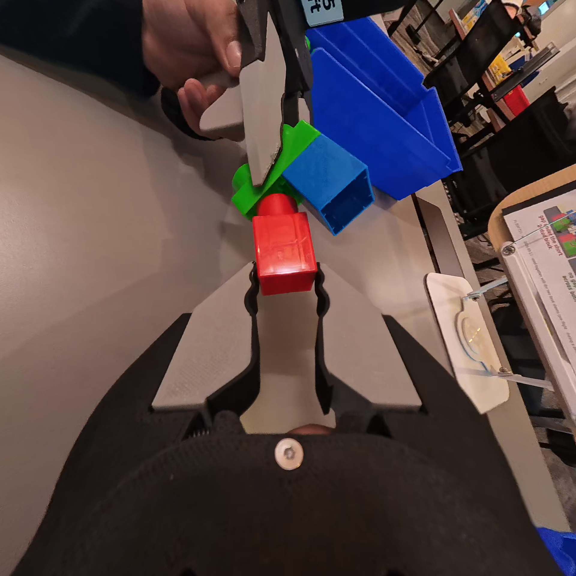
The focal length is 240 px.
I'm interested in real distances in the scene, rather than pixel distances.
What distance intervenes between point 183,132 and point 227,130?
0.105 meters

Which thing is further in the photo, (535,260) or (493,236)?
(493,236)

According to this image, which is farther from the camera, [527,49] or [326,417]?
[527,49]

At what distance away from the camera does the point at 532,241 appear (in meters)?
0.288

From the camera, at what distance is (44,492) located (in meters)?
0.128

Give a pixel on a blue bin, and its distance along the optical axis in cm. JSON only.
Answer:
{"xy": [374, 109], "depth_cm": 29.4}

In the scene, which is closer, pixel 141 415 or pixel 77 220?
pixel 141 415

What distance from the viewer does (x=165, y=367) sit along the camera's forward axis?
0.237ft

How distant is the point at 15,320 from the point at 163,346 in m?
0.136

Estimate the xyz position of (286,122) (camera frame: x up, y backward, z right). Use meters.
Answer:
(0.123, -0.181, -0.001)

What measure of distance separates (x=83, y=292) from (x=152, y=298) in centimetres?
4.1

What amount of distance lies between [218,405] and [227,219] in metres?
0.208

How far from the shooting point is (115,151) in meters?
0.205

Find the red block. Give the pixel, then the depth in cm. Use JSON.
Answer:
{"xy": [282, 249], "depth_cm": 12.8}

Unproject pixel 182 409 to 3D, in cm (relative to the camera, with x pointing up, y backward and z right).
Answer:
(-3.1, -6.2, -2.7)

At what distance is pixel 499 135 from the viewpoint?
163.9 cm

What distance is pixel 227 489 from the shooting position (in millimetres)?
45

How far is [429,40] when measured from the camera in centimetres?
471.5

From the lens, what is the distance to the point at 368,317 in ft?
0.302
